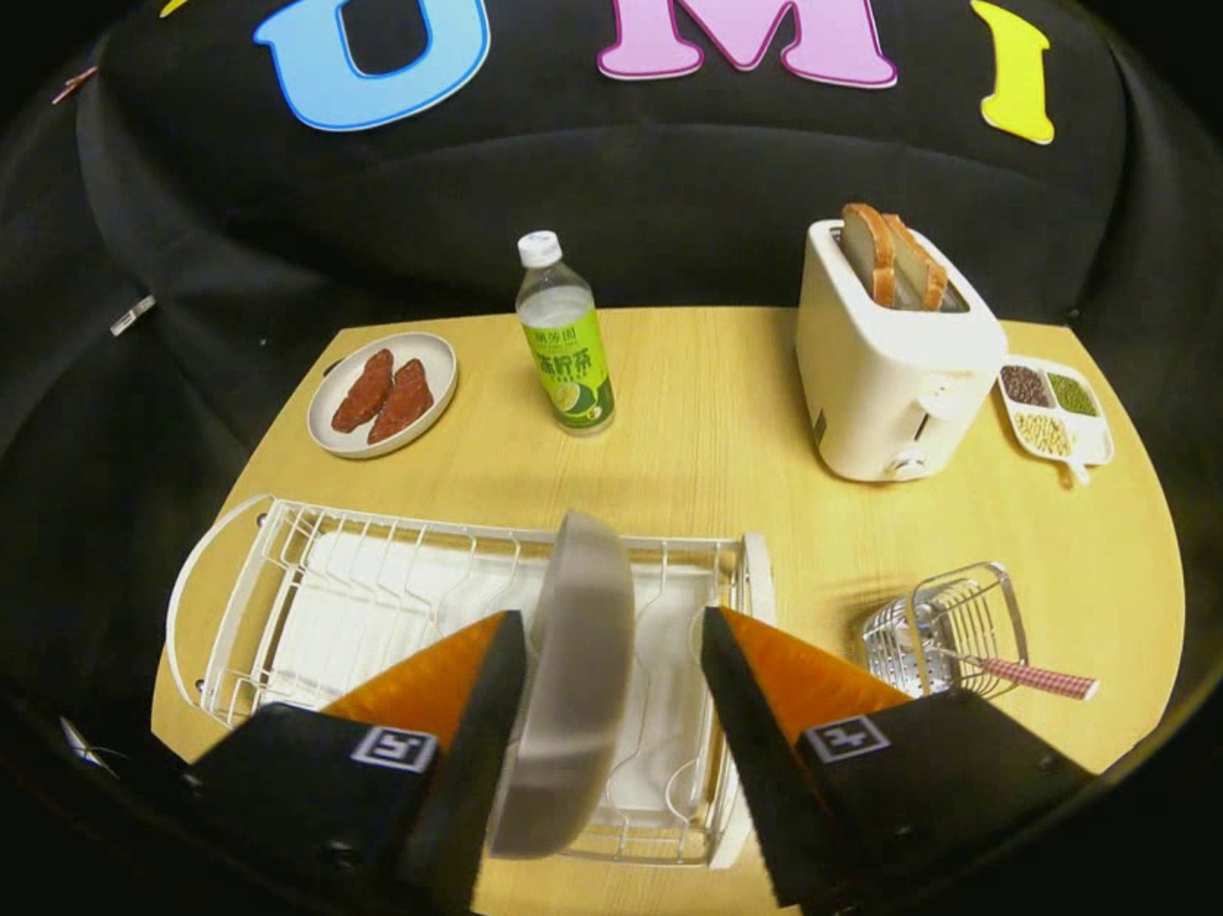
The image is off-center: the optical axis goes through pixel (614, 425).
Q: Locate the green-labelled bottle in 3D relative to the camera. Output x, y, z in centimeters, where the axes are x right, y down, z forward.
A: -3.7, -7.1, 35.5
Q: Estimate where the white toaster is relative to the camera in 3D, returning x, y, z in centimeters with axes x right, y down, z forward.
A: 17.4, -4.1, 26.4
